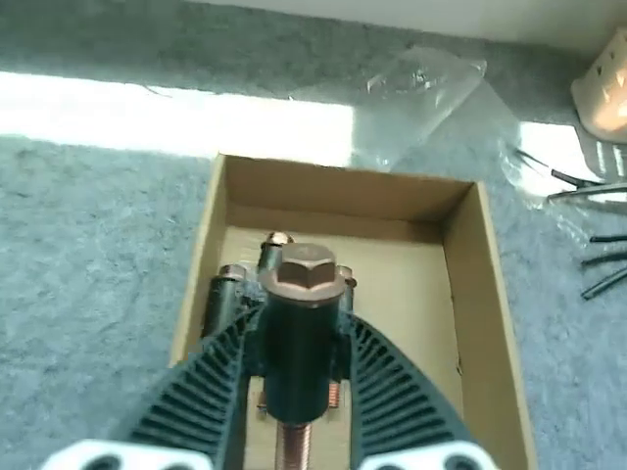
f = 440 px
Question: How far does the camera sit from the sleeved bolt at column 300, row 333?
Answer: I'd estimate 0.109 m.

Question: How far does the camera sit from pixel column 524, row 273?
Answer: I'd estimate 0.290 m.

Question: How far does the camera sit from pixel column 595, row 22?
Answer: I'd estimate 0.403 m.

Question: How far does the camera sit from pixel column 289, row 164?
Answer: I'd estimate 0.243 m.

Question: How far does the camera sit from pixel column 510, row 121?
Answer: I'd estimate 0.359 m.

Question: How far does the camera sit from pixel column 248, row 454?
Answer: I'd estimate 0.212 m.

